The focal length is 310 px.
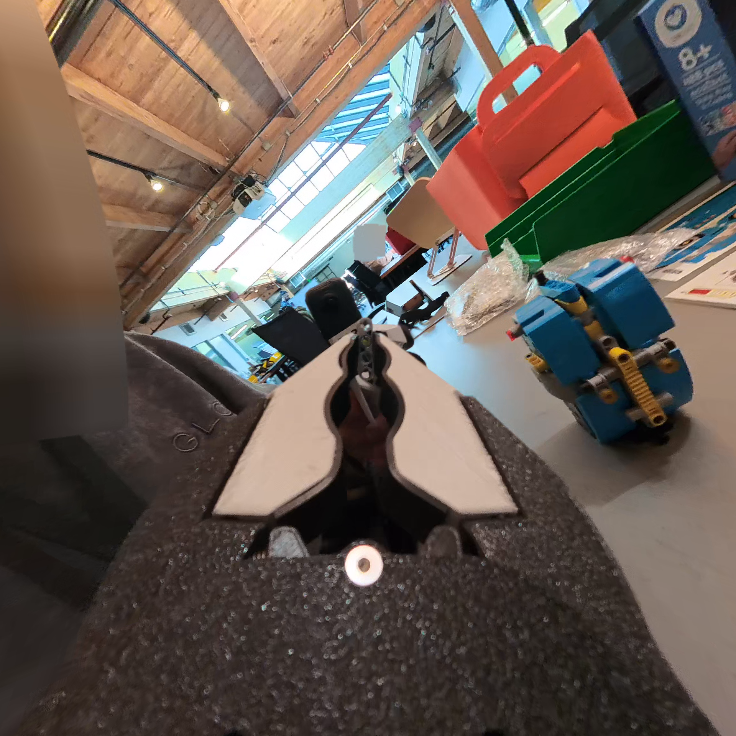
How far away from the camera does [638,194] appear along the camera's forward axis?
16.91 inches

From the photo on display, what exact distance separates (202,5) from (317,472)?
4282 mm

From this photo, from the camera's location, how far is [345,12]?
377.8 centimetres

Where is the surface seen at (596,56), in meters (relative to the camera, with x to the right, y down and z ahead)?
(0.410, -0.559, 0.554)

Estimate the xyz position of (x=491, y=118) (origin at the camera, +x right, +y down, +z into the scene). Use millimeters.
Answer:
(239, -484, 599)

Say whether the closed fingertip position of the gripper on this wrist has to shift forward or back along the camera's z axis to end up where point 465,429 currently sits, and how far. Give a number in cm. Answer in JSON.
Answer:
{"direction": "back", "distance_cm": 6.9}

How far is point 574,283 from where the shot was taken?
0.189m

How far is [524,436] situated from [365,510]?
0.161 metres

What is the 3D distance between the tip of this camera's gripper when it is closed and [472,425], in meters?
0.080

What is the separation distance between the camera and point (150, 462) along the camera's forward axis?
9.91 inches

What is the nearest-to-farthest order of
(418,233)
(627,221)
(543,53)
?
(627,221) → (543,53) → (418,233)

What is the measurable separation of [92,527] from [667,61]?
2.310 ft

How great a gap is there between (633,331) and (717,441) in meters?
0.084

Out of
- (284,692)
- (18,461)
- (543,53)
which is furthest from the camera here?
(543,53)

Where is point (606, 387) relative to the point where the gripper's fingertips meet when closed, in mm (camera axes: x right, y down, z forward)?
(138, 26, 26)

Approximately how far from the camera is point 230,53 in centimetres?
318.6

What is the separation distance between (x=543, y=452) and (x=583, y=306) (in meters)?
0.130

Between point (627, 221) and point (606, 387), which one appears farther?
point (627, 221)

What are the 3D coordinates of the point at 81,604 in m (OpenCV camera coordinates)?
(-0.165, 0.136, 0.178)

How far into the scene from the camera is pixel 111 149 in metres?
3.205

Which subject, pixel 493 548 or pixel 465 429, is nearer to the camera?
pixel 493 548

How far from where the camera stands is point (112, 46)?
245.7 centimetres

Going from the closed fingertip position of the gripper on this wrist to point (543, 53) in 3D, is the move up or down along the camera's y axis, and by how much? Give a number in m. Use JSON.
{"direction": "up", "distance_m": 0.570}

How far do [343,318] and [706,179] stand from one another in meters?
0.549

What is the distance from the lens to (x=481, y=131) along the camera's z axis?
60.9cm

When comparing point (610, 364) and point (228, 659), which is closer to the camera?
point (228, 659)

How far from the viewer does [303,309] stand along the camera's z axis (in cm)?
408.7
